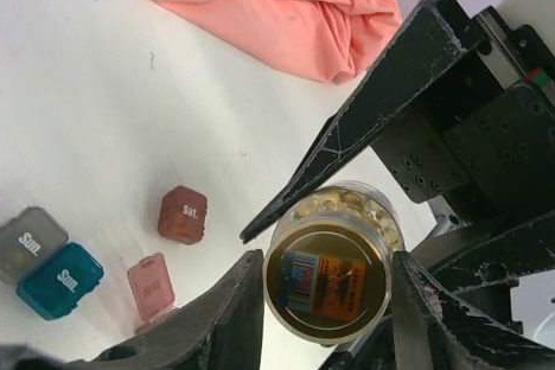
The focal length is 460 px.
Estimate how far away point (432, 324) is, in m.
0.085
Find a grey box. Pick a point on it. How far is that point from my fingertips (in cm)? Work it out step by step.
Where the fingertips would meet: pixel (328, 260), depth ≈ 14.9 cm
Grey box: pixel (24, 243), depth ≈ 24.7 cm
Ahead = object depth - fingertip depth = 24.7 - 14.9 = 9.8 cm
Right of the fingertips ≈ -16.6 cm
Down from the fingertips ≈ 0.4 cm
Distance = sqrt(ahead^2 + right^2 + down^2) = sqrt(9.8^2 + (-16.6)^2 + 0.4^2) = 19.3 cm
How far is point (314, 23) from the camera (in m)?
0.558
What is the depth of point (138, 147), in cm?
34.6
